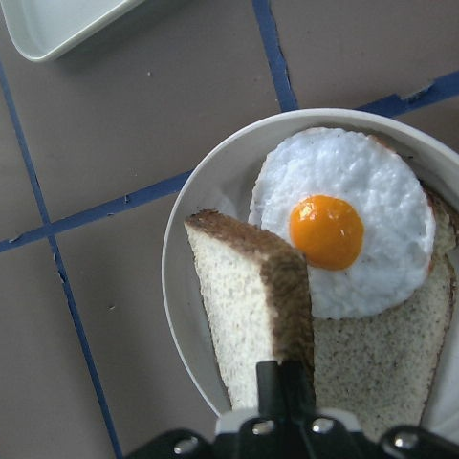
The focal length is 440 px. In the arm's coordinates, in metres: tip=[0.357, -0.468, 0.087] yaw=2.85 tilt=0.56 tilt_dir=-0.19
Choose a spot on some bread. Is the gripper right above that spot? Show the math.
Bread: pixel (251, 274)
Going straight down, the gripper lands at: (350, 322)
Error right in the image: about -0.009 m
Error up in the image: about 0.042 m
Image right, in the arm's axes = (cos(yaw), sin(yaw)) = (cos(2.85), sin(2.85)) = (-0.958, 0.287)
Image up, in the arm's axes = (-sin(yaw), cos(yaw)) = (-0.287, -0.958)
Move = error right * image right + error up * image up = -0.009 * (-0.958, 0.287) + 0.042 * (-0.287, -0.958) = (-0.003, -0.043) m
Goal = tip + move = (0.357, -0.468) + (-0.003, -0.043) = (0.354, -0.511) m
Length of the move = sqrt((-0.003)^2 + (-0.043)^2) = 0.043 m
Lined up (within 0.02 m)? 0.043 >= 0.02, so no
